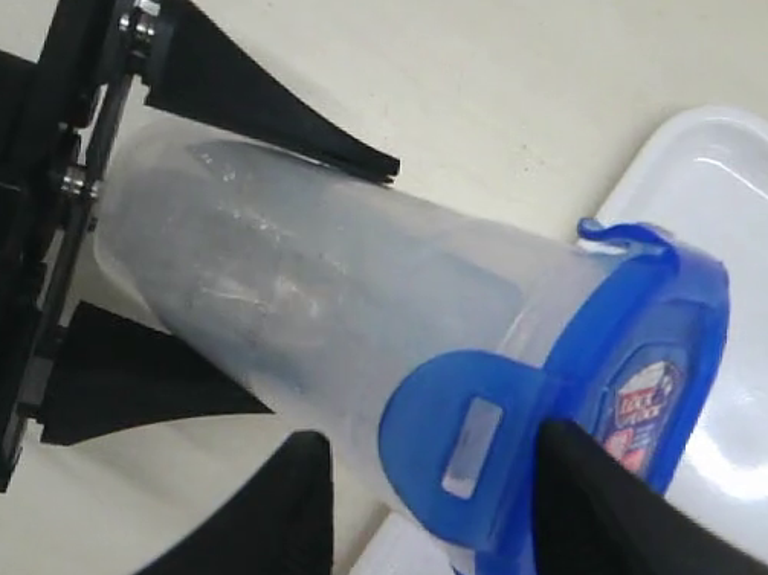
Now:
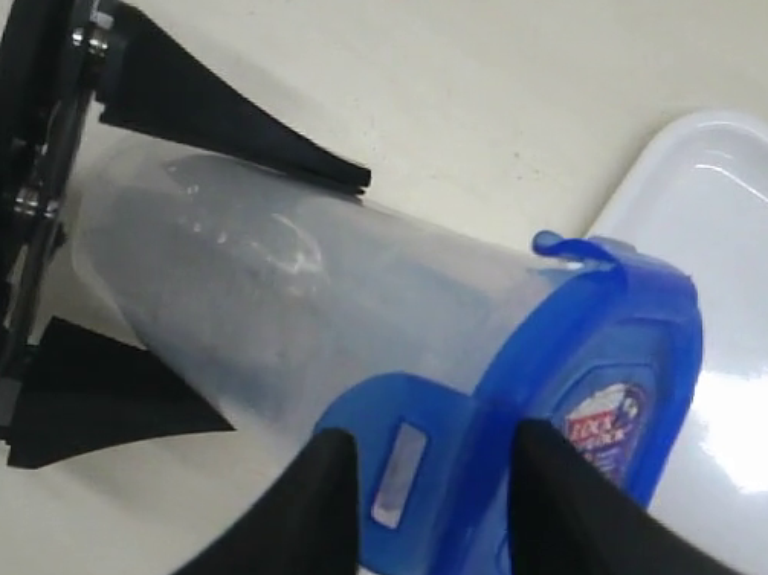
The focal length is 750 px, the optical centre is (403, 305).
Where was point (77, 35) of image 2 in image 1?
[124, 21]
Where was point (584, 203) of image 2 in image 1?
[586, 194]
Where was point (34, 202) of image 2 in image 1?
[80, 181]
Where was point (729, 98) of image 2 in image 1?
[727, 95]
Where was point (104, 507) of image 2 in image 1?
[118, 486]
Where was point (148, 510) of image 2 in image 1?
[162, 490]
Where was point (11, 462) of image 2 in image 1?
[45, 439]
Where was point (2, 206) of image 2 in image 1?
[50, 184]
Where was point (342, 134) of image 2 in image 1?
[356, 124]
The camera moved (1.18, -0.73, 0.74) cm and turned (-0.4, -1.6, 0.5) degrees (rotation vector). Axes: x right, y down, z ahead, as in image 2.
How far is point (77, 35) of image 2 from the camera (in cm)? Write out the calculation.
Match in image 1: (124, 21)
Lens distortion: small
With the camera's turn undone = (124, 21) rotated by (0.4, 1.6, -0.5) degrees = (144, 20)
Disparity in x = 144 - 77 = 67 px
Pixels from centre = 144 - 403 = -259 px
Depth = (focal length · move right - pixels from centre · move ahead) / disparity = (750 · 1.18 - (-259) · 0.74) / 67 = (885 - (-191.66)) / 67 = 1076.66 / 67 = 16.1 cm
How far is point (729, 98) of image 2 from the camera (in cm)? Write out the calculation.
Match in image 1: (727, 95)
Lens distortion: small
With the camera's turn undone = (727, 95) rotated by (0.4, 1.6, -0.5) degrees = (751, 84)
Disparity in x = 751 - 729 = 22 px
Pixels from centre = 751 - 403 = 348 px
Depth = (focal length · move right - pixels from centre · move ahead) / disparity = (750 · 1.18 - 348 · 0.74) / 22 = (885 - 257.52) / 22 = 627.48 / 22 = 28.5 cm
